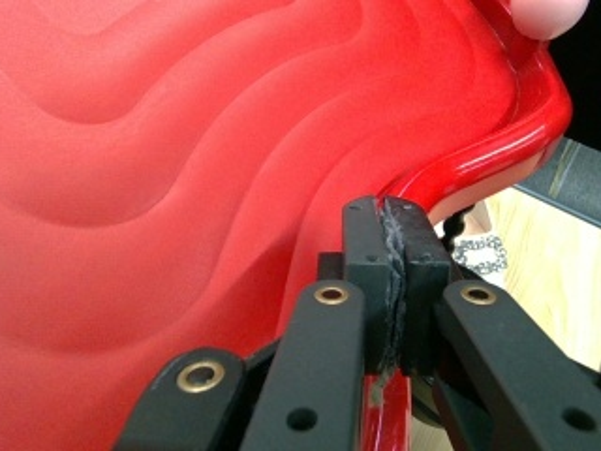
Is the gap between the camera and the lid near (175, 141) smaller than 7 centimetres? Write 1 for yes and 0 for no.

0

Is the gap between the camera and the point at (76, 115) smaller than 8 centimetres? Write 1 for yes and 0 for no.

0

Is the gap between the camera and the point at (49, 100) smaller than 6 centimetres? Write 1 for yes and 0 for no.

0

Is the gap between the camera and the point at (239, 200) smaller than 21 centimetres? Write 1 for yes and 0 for no.

1

